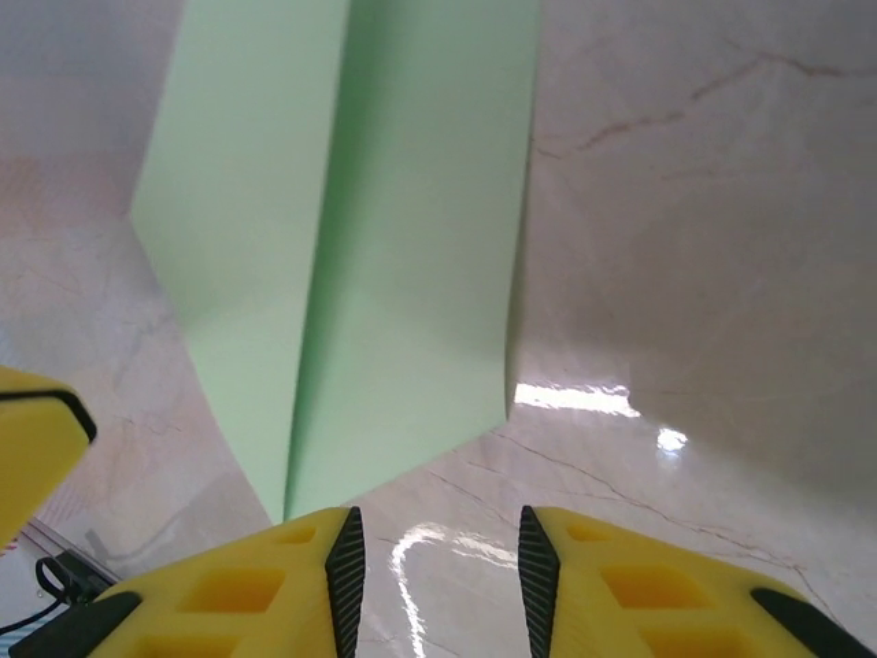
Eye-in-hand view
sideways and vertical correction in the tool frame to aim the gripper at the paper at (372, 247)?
left: 0.6 inches and up: 1.3 inches
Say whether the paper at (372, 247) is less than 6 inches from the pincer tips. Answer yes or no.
yes
